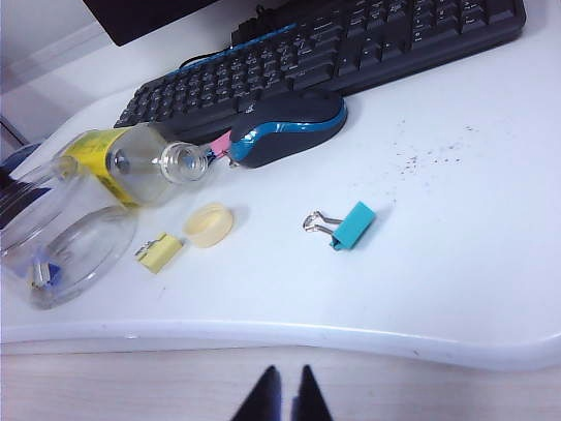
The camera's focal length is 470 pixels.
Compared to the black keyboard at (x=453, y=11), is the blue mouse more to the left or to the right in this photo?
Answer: left
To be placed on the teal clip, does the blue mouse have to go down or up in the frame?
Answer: down
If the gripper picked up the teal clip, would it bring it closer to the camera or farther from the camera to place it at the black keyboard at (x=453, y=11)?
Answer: farther
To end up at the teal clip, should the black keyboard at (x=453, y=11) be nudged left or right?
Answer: left
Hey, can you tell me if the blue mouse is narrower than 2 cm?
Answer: no
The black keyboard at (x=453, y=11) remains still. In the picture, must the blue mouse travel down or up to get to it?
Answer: up
